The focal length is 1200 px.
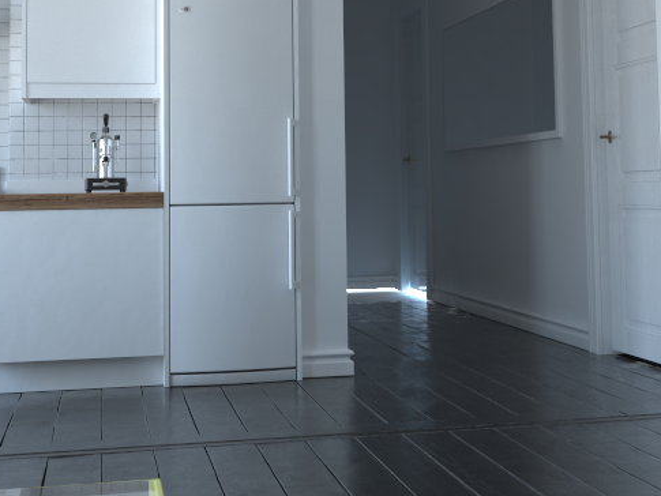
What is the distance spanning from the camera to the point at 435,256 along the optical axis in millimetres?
9409

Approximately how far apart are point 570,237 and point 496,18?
178 centimetres

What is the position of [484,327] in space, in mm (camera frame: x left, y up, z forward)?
(-965, -491, 7595)

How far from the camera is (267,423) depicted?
4664mm

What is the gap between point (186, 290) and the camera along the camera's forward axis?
5.55m

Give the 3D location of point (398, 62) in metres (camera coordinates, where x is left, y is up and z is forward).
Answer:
(-0.59, 1.61, 10.32)

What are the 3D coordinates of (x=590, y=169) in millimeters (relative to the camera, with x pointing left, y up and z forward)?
(-1368, 409, 6257)

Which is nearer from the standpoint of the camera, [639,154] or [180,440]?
[180,440]

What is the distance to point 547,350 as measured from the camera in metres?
6.47

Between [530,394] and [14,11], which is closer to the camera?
[530,394]

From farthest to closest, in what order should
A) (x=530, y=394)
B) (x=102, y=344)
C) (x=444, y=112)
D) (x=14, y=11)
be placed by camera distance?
(x=444, y=112) → (x=14, y=11) → (x=102, y=344) → (x=530, y=394)

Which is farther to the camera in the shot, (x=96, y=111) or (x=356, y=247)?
(x=356, y=247)

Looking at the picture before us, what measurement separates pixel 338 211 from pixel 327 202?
0.07 m

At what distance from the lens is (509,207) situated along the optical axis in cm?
765

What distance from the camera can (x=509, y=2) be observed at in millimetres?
7429

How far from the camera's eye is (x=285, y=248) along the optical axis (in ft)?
18.5

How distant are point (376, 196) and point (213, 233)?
5.25 metres

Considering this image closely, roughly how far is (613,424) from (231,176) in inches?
81.9

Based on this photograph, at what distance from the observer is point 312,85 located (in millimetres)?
5693

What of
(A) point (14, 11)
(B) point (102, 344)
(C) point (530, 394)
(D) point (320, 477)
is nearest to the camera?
(D) point (320, 477)

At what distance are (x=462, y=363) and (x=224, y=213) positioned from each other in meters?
1.47

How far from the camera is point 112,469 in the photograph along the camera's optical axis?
156 inches

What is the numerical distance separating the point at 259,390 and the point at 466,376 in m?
0.97
